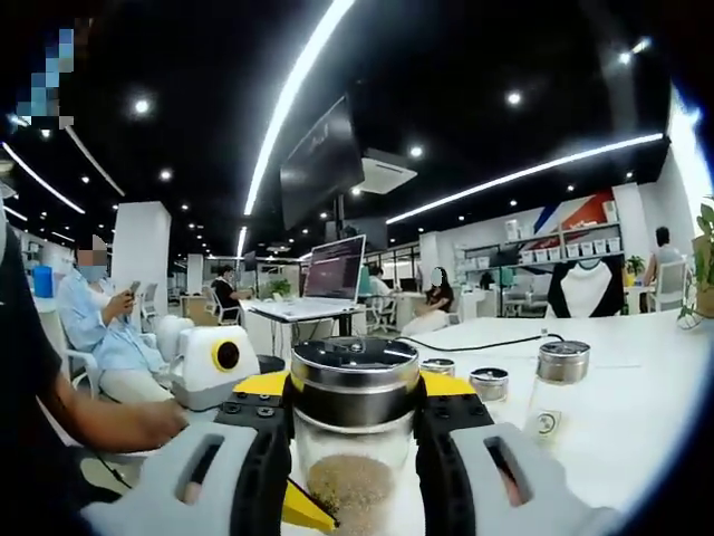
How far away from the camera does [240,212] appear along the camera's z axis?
4.730 m

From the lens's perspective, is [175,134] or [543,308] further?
[543,308]

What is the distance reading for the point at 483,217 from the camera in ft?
16.115

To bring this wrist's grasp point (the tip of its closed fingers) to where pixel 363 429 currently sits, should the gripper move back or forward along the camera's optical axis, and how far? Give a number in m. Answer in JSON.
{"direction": "back", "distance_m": 0.054}

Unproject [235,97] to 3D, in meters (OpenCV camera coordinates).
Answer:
(-1.265, -1.805, 1.775)

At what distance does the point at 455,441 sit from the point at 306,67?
1971 millimetres

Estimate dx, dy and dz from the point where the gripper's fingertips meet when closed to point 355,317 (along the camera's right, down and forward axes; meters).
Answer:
(-0.010, 0.415, 2.063)

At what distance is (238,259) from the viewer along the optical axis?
18.779 feet

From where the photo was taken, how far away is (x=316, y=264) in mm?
964

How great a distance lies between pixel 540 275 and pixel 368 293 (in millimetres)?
3456

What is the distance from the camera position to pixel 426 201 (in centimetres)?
473.4

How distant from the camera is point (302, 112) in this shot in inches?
87.83

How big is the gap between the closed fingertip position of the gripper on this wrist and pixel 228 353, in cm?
10.8

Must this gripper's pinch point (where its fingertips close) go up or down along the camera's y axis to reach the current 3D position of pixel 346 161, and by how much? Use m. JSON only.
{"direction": "up", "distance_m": 0.377}

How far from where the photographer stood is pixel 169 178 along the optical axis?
291.7 centimetres

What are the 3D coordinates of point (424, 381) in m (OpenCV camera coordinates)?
(0.031, 0.050, 0.093)

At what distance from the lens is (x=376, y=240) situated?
206.9 cm

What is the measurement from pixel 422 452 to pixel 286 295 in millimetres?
3137

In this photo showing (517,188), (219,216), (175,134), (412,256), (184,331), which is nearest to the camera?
(184,331)

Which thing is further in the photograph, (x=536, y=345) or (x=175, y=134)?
(x=175, y=134)

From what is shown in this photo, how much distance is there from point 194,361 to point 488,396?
24.7cm

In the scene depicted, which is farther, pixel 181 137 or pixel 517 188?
pixel 517 188

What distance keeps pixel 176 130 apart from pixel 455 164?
162.89 inches

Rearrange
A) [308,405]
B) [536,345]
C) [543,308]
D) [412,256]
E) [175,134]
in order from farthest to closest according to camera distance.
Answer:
[412,256]
[543,308]
[175,134]
[536,345]
[308,405]

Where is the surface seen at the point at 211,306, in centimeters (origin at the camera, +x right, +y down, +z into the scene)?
(-235.9, 63.6, 332.0)

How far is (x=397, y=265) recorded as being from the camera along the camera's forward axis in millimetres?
5912

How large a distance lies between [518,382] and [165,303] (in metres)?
5.500
